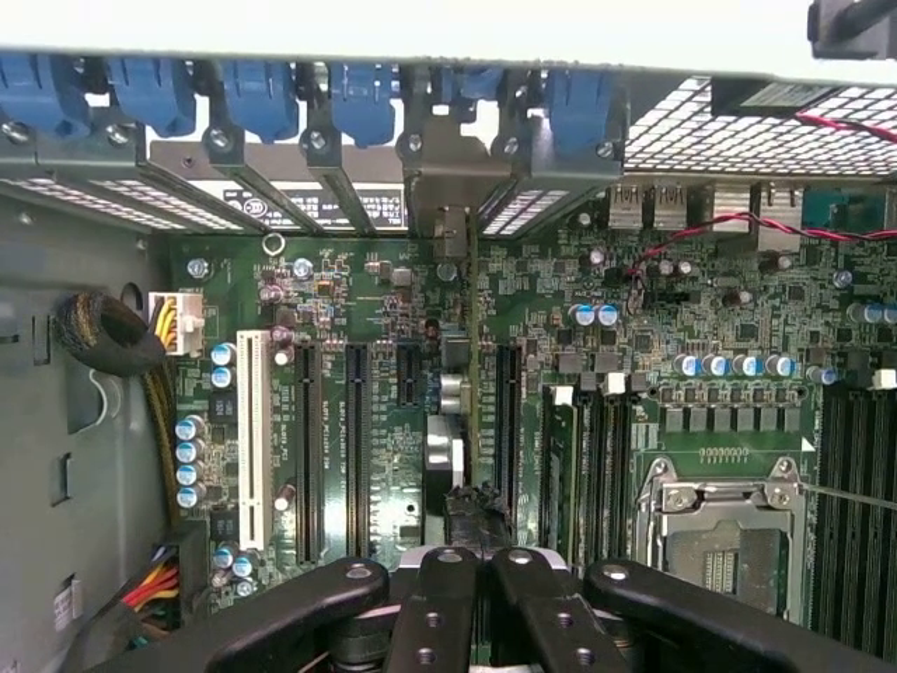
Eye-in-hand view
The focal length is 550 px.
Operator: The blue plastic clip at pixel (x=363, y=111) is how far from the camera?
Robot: approximately 105 mm
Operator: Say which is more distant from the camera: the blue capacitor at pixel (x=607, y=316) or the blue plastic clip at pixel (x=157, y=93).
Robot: the blue capacitor
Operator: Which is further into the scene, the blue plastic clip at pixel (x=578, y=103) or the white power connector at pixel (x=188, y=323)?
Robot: the white power connector
